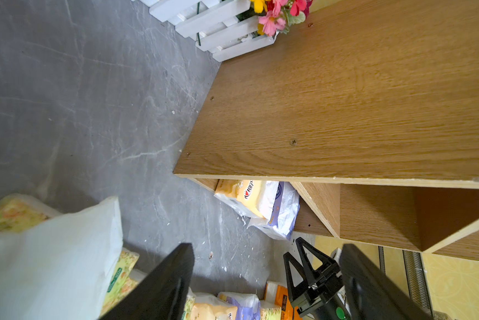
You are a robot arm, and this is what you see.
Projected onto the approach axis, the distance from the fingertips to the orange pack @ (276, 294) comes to 18.1 centimeters.
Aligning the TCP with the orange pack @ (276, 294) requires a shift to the right.
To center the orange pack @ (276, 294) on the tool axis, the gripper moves 2.9 centimeters right and 39.1 centimeters down.
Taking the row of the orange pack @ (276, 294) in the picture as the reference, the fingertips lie above it.
